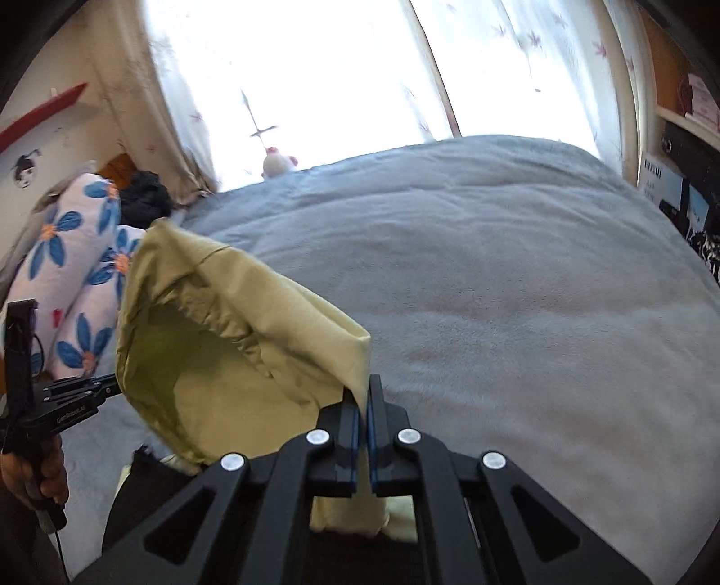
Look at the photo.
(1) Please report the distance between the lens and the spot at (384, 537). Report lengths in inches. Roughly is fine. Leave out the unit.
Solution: 7
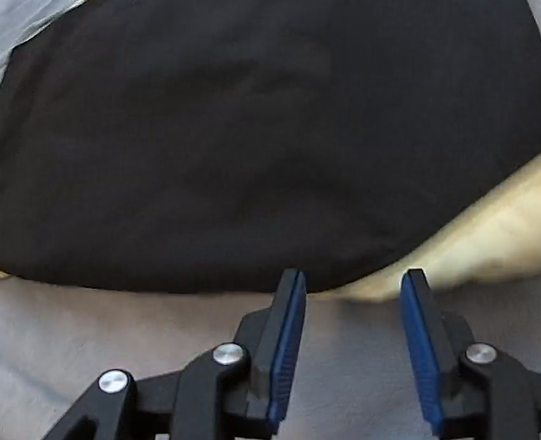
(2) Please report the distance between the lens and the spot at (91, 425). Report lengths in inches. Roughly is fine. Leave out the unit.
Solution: 3
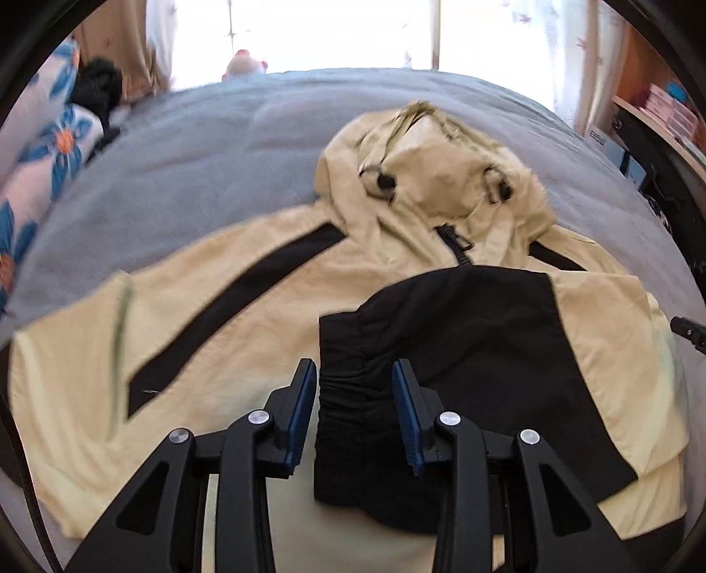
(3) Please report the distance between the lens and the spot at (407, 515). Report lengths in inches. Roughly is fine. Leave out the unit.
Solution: 4
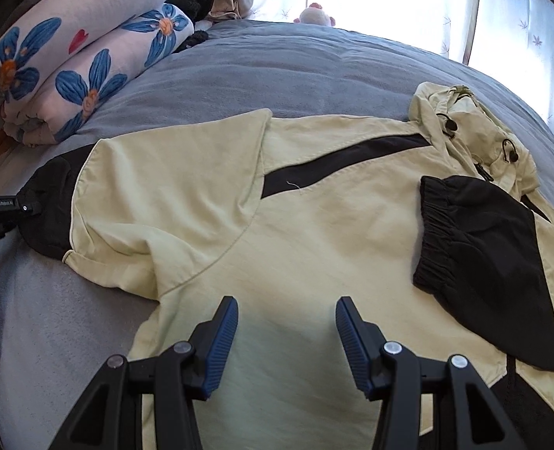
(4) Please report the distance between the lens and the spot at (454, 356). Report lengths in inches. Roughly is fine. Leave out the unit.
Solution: 2
